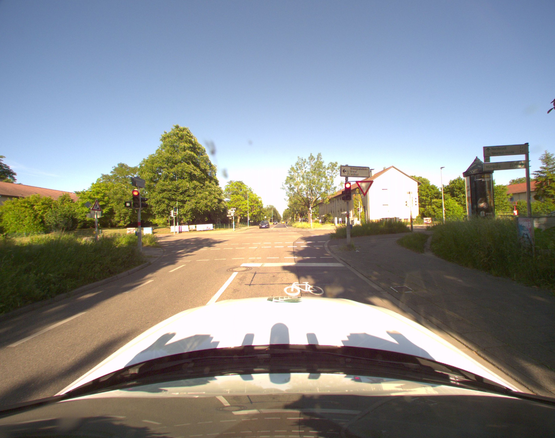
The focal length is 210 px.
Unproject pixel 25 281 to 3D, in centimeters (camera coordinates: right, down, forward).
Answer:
(-494, 121, 400)

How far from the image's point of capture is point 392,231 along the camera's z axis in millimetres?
13966

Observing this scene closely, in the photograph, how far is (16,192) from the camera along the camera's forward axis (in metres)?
38.1

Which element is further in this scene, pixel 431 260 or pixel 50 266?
pixel 431 260

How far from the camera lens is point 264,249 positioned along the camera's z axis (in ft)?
33.6

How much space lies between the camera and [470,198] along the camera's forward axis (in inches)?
627

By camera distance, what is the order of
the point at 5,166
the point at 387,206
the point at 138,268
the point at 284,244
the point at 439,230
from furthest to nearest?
the point at 5,166
the point at 387,206
the point at 284,244
the point at 439,230
the point at 138,268

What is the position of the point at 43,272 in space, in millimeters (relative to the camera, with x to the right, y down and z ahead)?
(-5407, 1231, 4722)

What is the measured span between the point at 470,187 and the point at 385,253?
13.7m

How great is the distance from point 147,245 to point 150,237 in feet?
2.71

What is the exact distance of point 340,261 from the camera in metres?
7.45

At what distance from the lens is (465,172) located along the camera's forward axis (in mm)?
16219

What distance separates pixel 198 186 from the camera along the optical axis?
3088 centimetres

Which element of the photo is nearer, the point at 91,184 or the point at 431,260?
the point at 431,260

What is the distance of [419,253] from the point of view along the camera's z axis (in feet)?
24.7

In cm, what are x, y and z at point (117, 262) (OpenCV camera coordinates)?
(-509, 136, 646)

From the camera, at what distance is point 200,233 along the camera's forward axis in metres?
29.7

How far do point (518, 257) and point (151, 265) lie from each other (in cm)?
1068

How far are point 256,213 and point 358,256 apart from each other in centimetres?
4731

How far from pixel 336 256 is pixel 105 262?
24.9ft

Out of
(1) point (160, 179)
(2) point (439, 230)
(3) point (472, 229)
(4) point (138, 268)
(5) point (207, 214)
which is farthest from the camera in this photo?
(5) point (207, 214)

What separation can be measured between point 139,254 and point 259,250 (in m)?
4.85

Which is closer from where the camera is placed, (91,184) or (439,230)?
(439,230)
